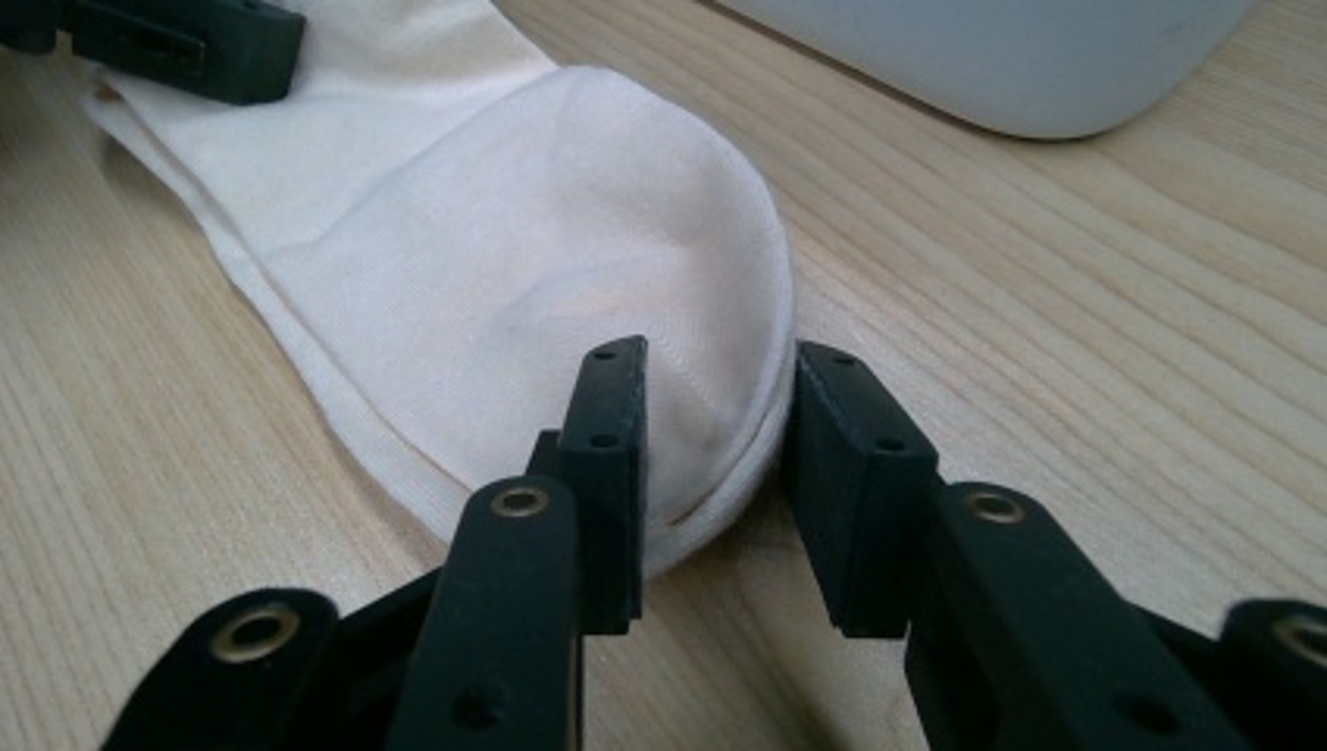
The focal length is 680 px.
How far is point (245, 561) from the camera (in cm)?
10.9
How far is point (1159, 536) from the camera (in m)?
0.10
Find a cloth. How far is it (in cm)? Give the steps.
Location: (471, 211)
Opposite edges: (307, 380), (667, 104)
Size in pixels = √((667 - 307)² + (380 - 104)²) = 454 px
Actual size ≈ 7.7 cm
Distance = focal length × actual size / size in pixels = 680 × 7.7 / 454 = 11.5 cm
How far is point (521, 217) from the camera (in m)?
0.12
